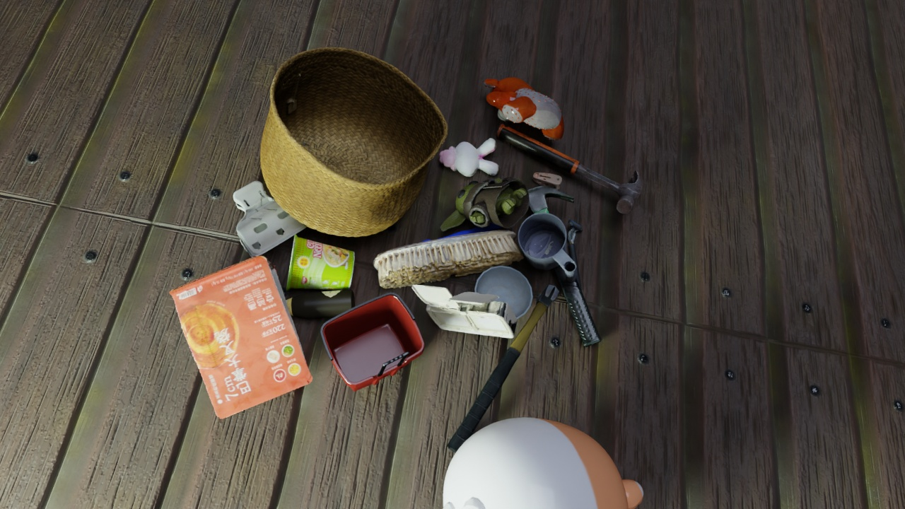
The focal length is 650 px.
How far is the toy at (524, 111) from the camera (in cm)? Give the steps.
Edges: (486, 96), (563, 126)
Actual size parallel to the image plane: about 16.9 cm
Size in pixels = sqrt((563 - 486)^2 + (126 - 96)^2) = 83 px
Depth = focal length * actual size / size in pixels = 650 * 16.9 / 83 = 132.3 cm
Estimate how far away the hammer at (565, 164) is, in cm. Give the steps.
Edges: (501, 123), (633, 205)
Actual size parallel to the image plane: about 31.4 cm
Size in pixels = sqrt((633 - 501)^2 + (205 - 123)^2) = 155 px
Depth = focal length * actual size / size in pixels = 650 * 31.4 / 155 = 131.7 cm
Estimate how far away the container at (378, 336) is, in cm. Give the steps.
Edges: (331, 361), (415, 321)
Actual size parallel to the image plane: about 14.9 cm
Size in pixels = sqrt((415 - 331)^2 + (361 - 321)^2) = 93 px
Depth = focal length * actual size / size in pixels = 650 * 14.9 / 93 = 104.1 cm
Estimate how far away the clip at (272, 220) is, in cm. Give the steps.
Edges: (243, 186), (279, 245)
Actual size parallel to the image plane: about 12.5 cm
Size in pixels = sqrt((279 - 243)^2 + (245 - 186)^2) = 69 px
Depth = focal length * actual size / size in pixels = 650 * 12.5 / 69 = 117.8 cm
